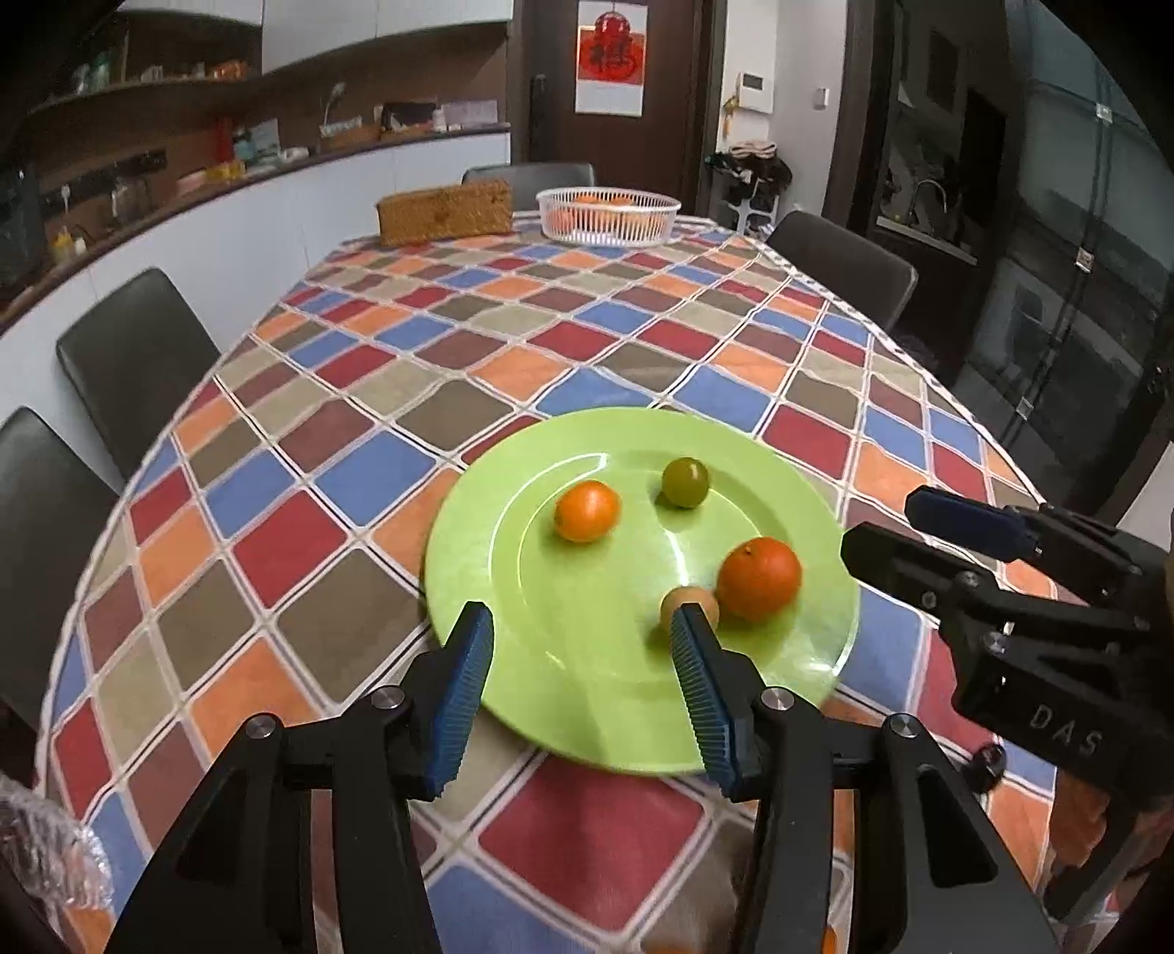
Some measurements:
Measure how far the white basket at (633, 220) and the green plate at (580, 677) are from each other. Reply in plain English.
The estimated distance from the green plate at (580, 677) to the white basket at (633, 220) is 710 mm.
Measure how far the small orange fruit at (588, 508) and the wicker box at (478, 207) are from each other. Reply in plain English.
The estimated distance from the wicker box at (478, 207) to the small orange fruit at (588, 508) is 729 mm.
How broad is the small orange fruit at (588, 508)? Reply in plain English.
The estimated width of the small orange fruit at (588, 508) is 34 mm.
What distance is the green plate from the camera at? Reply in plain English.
The green plate is at a depth of 178 mm.
